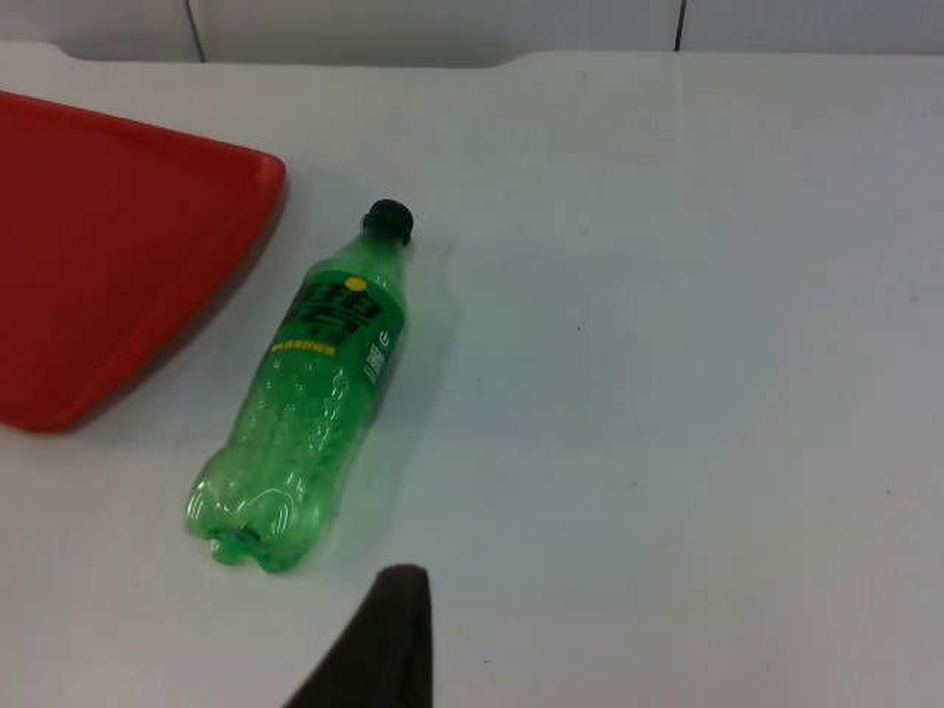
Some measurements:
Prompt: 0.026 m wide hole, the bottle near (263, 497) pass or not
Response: nope

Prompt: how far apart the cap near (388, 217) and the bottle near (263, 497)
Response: about 210 mm

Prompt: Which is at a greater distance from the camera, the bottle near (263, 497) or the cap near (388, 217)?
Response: the cap

